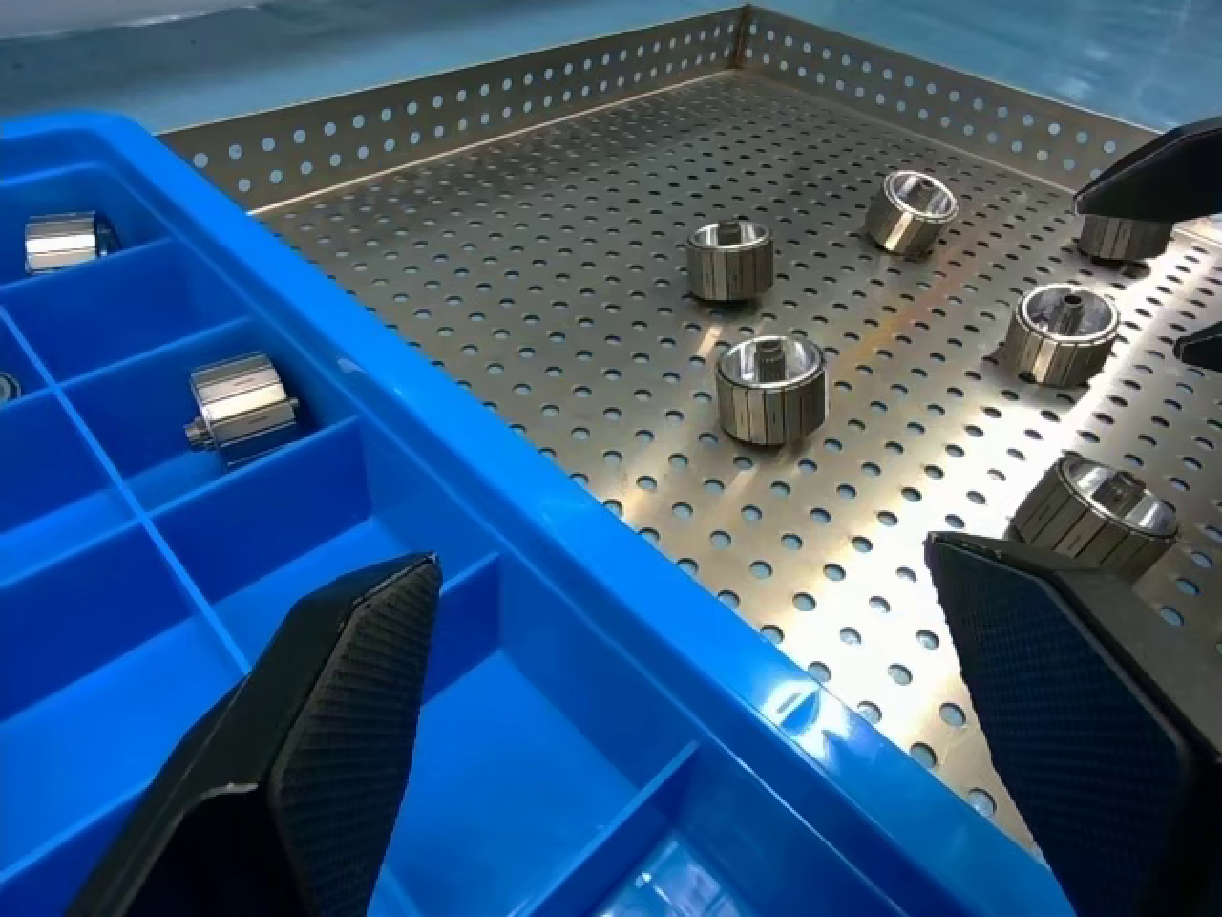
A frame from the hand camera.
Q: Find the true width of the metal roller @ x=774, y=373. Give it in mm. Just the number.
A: 37
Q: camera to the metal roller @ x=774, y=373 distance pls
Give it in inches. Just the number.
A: 10.1
